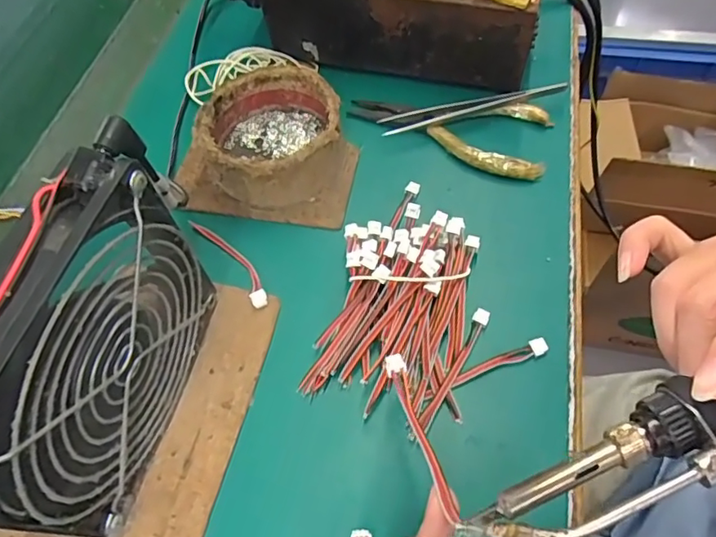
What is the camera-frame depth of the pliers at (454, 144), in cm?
36.2
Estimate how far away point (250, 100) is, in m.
0.32
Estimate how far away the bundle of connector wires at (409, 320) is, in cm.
28.6
